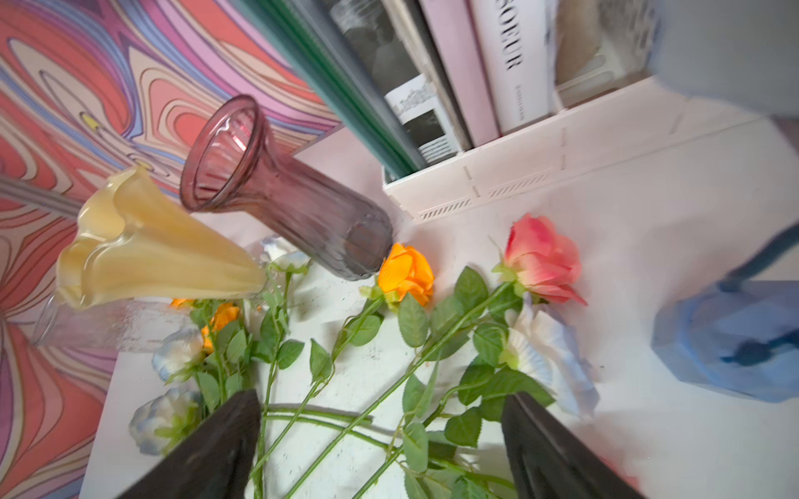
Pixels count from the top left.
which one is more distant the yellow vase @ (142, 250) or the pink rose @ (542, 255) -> I think the yellow vase.
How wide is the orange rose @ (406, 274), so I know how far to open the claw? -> About 6.0 centimeters across.
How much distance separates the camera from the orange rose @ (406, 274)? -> Approximately 30.1 centimeters.
